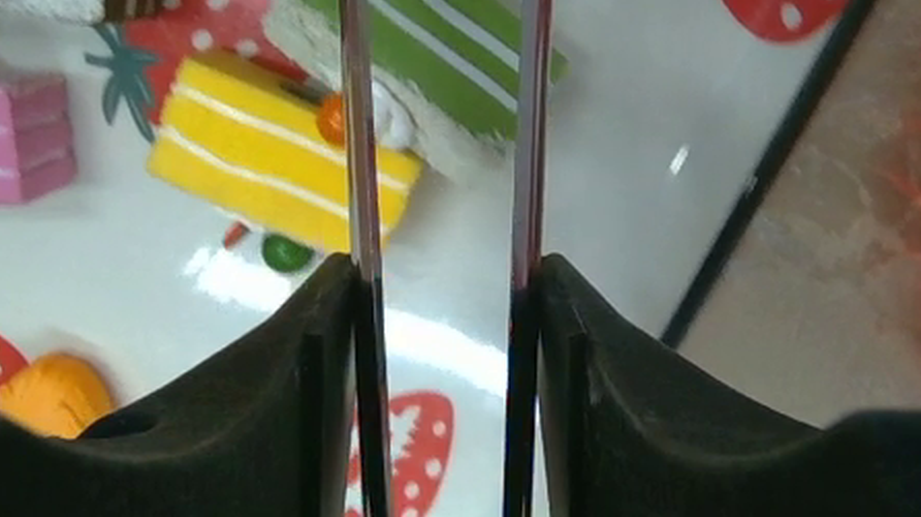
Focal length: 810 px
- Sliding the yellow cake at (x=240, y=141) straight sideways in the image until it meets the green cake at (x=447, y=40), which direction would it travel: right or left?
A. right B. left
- A
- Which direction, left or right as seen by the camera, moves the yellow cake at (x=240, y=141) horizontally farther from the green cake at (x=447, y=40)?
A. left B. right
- A
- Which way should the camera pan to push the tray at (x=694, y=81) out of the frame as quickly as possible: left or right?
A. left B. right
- A
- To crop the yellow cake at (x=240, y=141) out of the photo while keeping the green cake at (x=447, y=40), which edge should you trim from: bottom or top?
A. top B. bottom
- B
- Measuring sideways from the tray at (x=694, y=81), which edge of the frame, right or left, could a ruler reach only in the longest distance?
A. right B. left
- B
